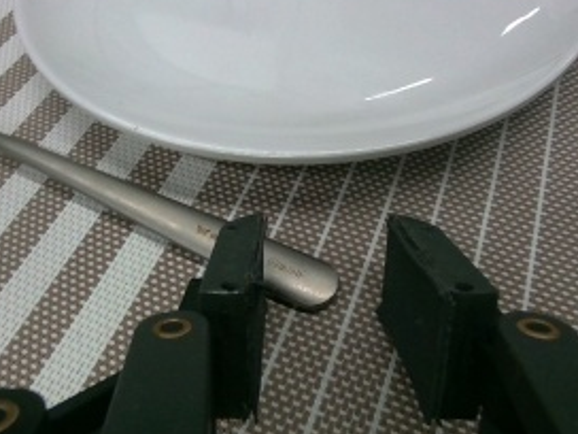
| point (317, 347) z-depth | 4.2 inches |
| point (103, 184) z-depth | 5.1 inches |
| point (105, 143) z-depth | 5.6 inches |
